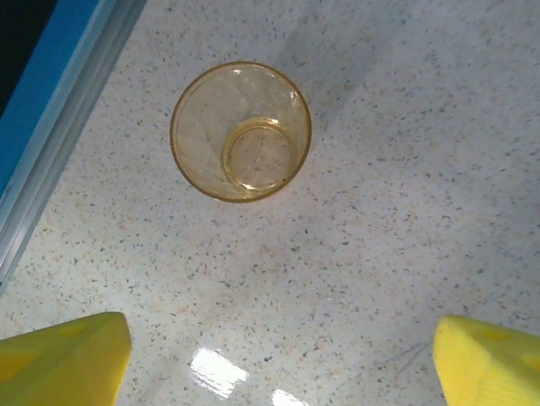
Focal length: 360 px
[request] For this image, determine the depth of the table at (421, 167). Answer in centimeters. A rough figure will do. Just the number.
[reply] 24
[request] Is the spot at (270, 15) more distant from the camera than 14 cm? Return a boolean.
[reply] true
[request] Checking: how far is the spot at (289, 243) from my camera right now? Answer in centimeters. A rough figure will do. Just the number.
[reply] 25
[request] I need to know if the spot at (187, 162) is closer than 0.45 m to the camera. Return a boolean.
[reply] true
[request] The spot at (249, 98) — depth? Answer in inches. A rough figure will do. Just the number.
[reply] 9
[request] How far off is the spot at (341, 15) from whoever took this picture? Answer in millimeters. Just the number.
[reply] 257
